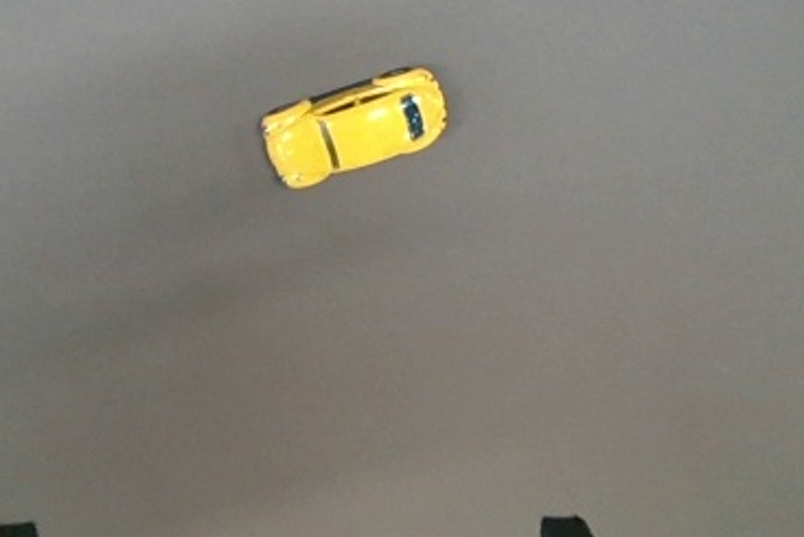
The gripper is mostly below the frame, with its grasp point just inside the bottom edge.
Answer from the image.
The gripper's remaining advance to be level with the yellow beetle car is 33cm.
Relative to the jaws, the side-to-side position of the yellow beetle car is 4cm to the right.
The tool-frame vertical offset from the gripper line to the yellow beetle car comes out to 8cm up.
